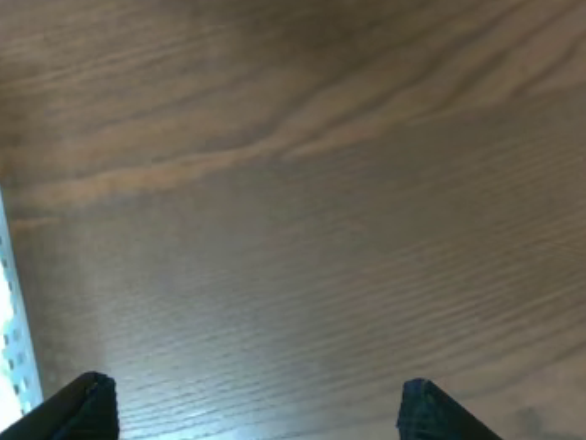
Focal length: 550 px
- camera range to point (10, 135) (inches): 12.5
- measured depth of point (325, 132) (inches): 13.1
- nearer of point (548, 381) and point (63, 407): point (63, 407)
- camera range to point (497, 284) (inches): 13.2
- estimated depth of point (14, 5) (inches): 12.6
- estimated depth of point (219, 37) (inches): 13.0
